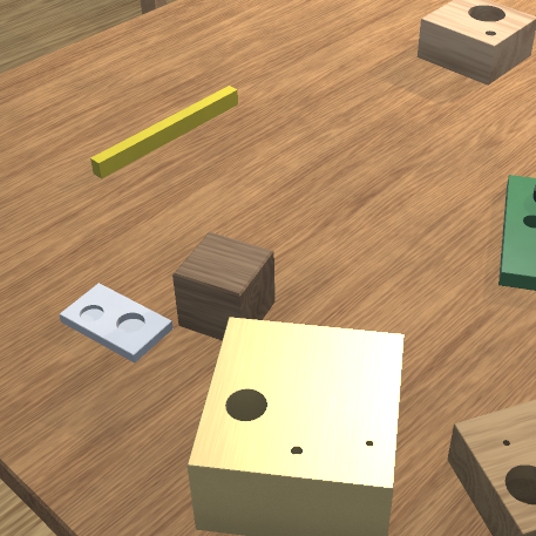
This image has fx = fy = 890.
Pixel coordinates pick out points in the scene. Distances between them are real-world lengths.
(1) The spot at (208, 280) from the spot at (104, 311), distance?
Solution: Around 9.7 centimetres.
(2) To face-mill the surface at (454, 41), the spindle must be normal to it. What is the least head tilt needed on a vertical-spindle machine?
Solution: Around 90°.
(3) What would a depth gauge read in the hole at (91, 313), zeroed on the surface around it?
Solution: Around 0.4 centimetres.
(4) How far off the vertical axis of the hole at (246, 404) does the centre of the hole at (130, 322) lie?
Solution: Around 16.1 centimetres.
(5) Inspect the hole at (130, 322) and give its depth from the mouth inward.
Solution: Around 0.7 centimetres.
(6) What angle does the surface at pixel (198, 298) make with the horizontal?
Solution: Around 90°.
